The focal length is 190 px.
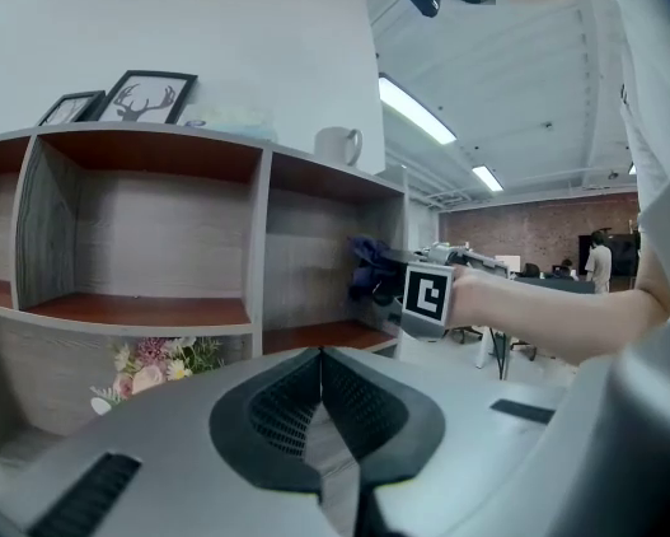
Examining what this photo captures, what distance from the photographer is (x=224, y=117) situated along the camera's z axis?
180 mm

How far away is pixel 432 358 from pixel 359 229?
2.358 meters

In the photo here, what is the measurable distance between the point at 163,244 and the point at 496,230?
17.610 feet

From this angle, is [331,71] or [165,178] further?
[331,71]

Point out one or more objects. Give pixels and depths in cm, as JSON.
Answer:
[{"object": "cloth", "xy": [368, 264], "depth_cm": 32.1}]

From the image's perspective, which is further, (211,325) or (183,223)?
(183,223)

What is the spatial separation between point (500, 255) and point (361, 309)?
16.125 feet

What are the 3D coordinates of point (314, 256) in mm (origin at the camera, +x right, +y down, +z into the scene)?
(-41, -24, 388)

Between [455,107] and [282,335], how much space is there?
281.4cm

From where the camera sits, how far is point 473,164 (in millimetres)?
2742

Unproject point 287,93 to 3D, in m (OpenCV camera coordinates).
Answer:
(-0.101, -0.392, 0.321)

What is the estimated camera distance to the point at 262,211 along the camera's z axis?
0.660 ft

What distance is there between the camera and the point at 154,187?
0.709 ft

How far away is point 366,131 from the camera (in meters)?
0.449

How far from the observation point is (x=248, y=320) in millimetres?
219

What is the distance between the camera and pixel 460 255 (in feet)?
0.719

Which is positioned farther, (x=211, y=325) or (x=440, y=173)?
(x=440, y=173)

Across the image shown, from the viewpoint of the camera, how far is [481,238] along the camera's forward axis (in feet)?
13.161
